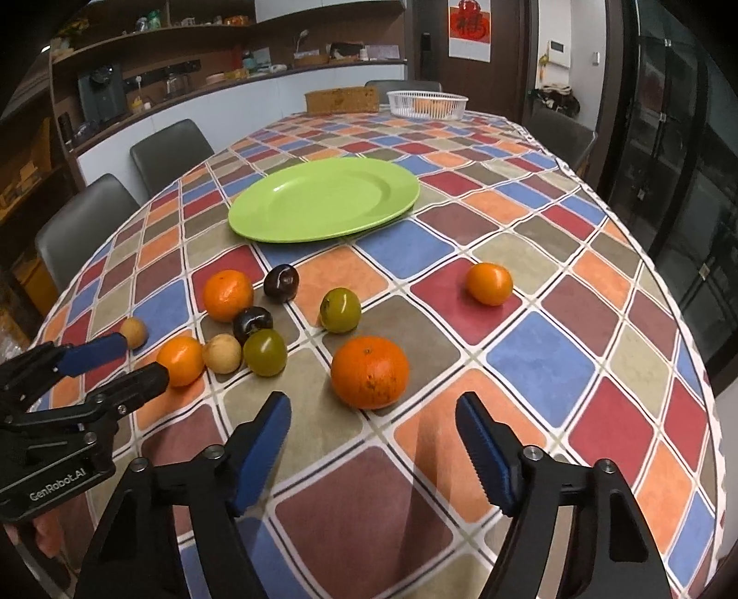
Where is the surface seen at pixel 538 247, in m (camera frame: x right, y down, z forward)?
(0.167, -0.071, 0.247)

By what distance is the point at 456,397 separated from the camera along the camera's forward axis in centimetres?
15.5

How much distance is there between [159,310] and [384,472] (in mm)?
239

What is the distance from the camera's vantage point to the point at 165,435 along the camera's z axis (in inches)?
5.39

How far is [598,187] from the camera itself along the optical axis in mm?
1301

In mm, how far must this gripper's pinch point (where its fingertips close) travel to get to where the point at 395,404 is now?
30

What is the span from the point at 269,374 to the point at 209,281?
0.284ft

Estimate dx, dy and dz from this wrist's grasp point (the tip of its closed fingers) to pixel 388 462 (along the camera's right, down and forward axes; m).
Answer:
(0.006, 0.038, 0.003)

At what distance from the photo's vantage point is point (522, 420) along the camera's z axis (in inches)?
5.56

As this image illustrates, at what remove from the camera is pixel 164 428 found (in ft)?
0.46

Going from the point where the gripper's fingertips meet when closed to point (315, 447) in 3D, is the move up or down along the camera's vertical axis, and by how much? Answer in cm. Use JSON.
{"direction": "down", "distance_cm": 3.3}

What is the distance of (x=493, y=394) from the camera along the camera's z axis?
0.15m

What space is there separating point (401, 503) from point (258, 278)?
201 millimetres

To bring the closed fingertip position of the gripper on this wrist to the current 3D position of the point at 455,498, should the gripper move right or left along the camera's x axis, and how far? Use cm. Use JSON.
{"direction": "right", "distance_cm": 4.0}

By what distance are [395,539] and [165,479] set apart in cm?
10.5

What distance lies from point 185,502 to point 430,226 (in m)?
0.28

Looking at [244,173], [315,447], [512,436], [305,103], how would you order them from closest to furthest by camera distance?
[512,436], [315,447], [244,173], [305,103]

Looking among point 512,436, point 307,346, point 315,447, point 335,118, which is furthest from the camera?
point 335,118

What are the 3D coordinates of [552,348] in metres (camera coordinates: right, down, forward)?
(0.126, 0.022, 0.171)

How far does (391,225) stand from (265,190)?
17.9cm

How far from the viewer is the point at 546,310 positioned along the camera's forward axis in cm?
19.4

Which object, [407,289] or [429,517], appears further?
[407,289]

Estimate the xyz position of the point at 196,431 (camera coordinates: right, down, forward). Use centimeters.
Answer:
(-11.0, 7.1, 14.1)

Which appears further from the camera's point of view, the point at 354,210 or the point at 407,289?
the point at 354,210

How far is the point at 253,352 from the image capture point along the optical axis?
15.4 centimetres

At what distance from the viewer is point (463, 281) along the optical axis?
8.52 inches
